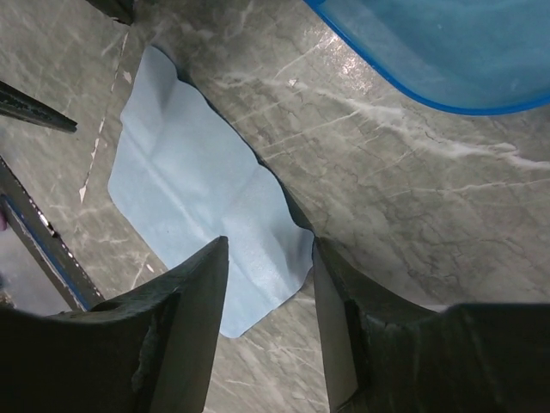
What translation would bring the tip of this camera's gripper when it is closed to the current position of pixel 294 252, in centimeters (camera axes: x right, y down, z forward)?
(1.1, 0.4, 1.2)

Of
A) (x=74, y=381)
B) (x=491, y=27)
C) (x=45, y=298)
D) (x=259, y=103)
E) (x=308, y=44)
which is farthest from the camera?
(x=45, y=298)

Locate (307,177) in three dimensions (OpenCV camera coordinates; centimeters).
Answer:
(1.1, -1.1, 14.0)

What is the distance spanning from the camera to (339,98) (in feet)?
0.387

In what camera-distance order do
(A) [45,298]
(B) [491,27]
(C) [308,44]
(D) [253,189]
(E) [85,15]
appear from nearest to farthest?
(B) [491,27] < (C) [308,44] < (D) [253,189] < (E) [85,15] < (A) [45,298]

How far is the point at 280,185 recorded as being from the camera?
0.491ft

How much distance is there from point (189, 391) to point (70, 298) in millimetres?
402

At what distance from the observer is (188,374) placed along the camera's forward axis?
0.091 metres

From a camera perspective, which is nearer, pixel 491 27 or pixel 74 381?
pixel 74 381

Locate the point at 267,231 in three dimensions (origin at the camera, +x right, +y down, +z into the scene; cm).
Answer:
(-0.7, 1.3, 16.6)

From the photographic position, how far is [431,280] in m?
0.126

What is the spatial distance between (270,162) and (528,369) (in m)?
0.126

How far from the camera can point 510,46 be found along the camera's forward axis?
8.6 cm

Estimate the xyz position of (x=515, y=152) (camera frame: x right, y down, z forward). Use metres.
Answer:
(0.066, -0.015, 0.095)

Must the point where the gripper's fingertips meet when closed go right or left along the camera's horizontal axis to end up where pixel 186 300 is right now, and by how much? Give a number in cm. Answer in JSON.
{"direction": "left", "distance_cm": 1.9}

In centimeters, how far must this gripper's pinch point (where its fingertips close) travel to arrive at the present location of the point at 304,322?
5.6

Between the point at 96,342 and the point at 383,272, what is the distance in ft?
0.369

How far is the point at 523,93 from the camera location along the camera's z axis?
3.46 inches

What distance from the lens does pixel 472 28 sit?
0.291 ft

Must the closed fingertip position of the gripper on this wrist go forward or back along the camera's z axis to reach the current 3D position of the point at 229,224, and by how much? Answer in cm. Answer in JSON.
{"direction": "forward", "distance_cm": 3.1}

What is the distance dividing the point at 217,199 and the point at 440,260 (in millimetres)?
109

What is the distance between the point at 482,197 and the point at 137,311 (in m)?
0.101

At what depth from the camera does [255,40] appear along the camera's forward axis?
128mm

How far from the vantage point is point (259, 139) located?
5.75 inches

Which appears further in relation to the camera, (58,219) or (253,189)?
(58,219)

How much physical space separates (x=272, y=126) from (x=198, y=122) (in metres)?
0.045

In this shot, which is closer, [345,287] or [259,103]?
[345,287]
